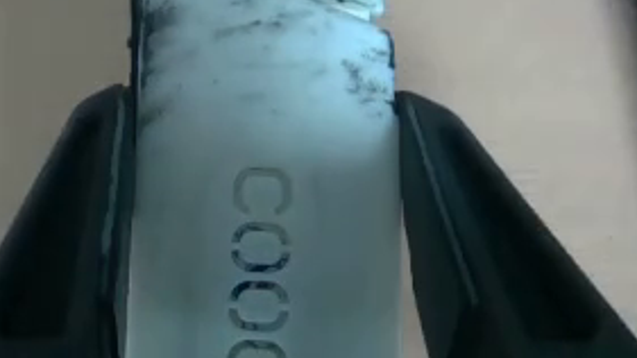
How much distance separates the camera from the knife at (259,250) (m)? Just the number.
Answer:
0.123
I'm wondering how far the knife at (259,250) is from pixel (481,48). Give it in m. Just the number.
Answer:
0.138
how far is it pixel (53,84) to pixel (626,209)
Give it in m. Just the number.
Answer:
0.172
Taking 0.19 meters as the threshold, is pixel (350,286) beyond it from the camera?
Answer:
no
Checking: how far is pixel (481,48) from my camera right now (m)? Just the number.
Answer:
0.236
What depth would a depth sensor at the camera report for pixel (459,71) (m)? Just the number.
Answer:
0.233
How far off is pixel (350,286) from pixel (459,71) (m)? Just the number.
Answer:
0.126
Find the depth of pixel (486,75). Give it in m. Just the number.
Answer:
0.234
